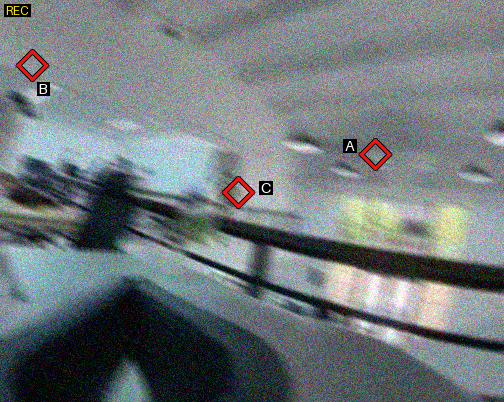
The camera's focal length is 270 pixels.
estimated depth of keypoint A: 7.05 meters
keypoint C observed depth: 6.23 meters
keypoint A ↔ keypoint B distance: 7.39 meters
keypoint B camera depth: 2.36 meters
